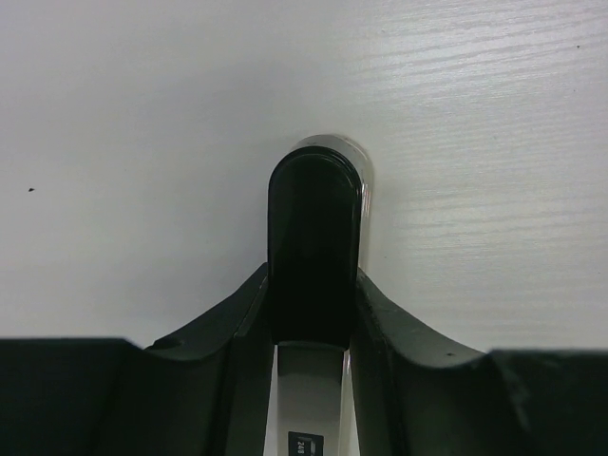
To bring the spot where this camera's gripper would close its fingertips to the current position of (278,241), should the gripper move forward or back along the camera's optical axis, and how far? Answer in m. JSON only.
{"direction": "back", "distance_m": 0.037}

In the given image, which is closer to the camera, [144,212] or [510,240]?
[510,240]

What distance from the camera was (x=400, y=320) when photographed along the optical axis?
90mm

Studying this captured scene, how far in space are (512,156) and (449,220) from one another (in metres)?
0.035

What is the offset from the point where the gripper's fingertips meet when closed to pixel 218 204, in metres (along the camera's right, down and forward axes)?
(-0.042, -0.030, 0.018)

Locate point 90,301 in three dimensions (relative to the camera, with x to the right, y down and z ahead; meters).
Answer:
(-0.109, 0.037, 0.184)

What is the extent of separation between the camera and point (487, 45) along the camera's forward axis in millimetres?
143

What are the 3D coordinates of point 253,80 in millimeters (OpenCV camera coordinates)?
(-24, -63, 157)

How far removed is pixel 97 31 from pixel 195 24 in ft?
0.151

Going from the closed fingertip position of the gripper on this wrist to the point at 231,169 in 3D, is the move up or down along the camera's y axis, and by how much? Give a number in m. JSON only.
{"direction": "up", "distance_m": 0.045}

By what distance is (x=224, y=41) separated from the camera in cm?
15.6

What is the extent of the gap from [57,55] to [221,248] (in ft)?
0.379

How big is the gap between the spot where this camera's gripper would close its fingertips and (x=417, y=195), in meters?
0.056

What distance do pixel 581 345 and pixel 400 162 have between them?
10.9cm

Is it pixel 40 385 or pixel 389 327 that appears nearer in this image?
pixel 40 385

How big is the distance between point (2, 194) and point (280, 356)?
0.164 metres

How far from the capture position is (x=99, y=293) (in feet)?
0.600

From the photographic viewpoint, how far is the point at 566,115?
5.63 inches

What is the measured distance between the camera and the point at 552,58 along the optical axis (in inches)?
5.54

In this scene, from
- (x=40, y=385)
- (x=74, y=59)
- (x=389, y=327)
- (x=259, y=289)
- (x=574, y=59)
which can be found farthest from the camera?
(x=74, y=59)

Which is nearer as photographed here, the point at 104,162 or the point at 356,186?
the point at 356,186

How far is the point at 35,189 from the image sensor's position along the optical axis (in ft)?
0.588

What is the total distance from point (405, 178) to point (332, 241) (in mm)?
62

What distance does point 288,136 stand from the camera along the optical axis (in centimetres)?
15.9

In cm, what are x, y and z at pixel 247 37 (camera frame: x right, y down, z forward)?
(-2.6, -8.0, 15.5)

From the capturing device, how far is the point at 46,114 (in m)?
0.172

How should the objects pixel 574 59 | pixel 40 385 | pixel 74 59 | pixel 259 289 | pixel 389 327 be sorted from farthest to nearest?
pixel 74 59 > pixel 574 59 > pixel 259 289 > pixel 389 327 > pixel 40 385
